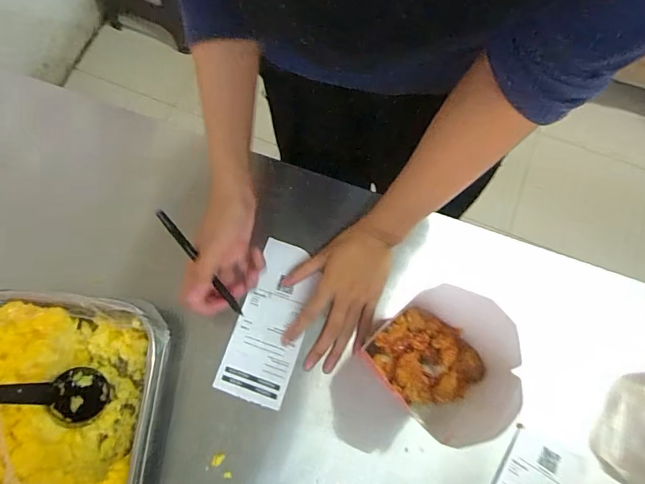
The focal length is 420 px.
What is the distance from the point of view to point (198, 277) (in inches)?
15.55

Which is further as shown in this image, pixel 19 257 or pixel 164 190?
pixel 164 190

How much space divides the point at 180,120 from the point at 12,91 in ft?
1.906

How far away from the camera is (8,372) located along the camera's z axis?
412 mm

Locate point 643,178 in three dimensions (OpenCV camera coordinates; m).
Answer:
(1.175, -0.231, 1.618)

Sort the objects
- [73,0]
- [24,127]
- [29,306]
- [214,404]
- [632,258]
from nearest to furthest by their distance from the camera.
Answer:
1. [29,306]
2. [214,404]
3. [24,127]
4. [73,0]
5. [632,258]

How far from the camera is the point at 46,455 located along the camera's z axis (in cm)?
39.7

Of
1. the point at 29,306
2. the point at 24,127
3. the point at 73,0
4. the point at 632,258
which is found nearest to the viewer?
the point at 29,306

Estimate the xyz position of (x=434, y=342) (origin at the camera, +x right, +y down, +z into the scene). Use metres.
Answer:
(0.108, 0.098, 0.417)

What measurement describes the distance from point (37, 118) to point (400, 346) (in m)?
1.344

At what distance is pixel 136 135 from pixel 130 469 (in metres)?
1.459

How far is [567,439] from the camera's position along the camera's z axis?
0.486 m

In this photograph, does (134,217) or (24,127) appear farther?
(134,217)

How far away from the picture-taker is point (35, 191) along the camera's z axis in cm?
124.2

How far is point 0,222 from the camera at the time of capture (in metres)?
1.135

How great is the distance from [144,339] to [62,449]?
5.08 inches

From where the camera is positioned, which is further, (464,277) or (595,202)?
(595,202)

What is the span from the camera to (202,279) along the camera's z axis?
1.294 ft

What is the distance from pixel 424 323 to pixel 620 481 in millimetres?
291

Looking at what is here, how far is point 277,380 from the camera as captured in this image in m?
0.472

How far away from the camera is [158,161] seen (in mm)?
1620

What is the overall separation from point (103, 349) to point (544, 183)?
1821mm

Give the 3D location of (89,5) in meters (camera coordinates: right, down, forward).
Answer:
(-0.817, -0.827, 1.448)
